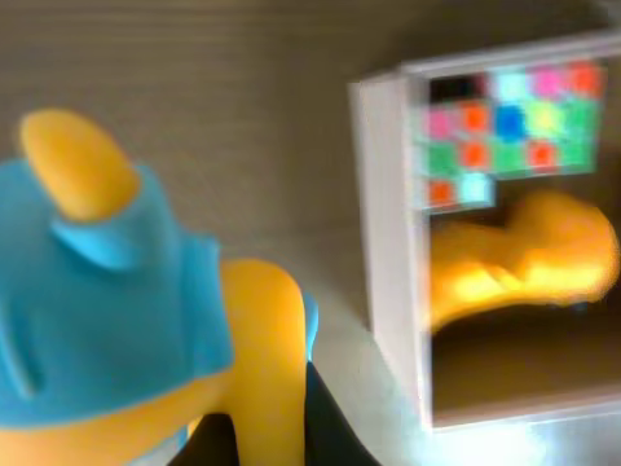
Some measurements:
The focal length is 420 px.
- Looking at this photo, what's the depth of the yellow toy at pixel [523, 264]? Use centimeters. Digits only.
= 24.6
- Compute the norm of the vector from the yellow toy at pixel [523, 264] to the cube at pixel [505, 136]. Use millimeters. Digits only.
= 73
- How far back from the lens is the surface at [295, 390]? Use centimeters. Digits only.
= 7.2
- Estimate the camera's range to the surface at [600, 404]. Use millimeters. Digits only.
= 236
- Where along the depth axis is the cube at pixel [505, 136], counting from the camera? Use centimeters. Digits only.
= 22.6
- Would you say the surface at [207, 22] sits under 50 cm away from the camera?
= Yes
